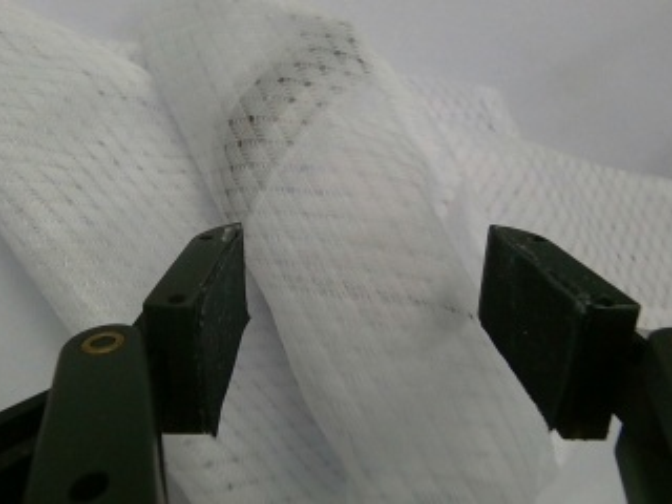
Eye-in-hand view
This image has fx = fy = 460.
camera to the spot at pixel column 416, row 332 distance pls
Roughly 128 mm

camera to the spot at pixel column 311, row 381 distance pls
Roughly 124 mm

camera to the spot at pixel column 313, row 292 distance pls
Roughly 129 mm

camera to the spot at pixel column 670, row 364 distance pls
Roughly 64 mm

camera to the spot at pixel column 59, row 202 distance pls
Roughly 139 mm

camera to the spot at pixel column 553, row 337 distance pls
Roughly 77 mm

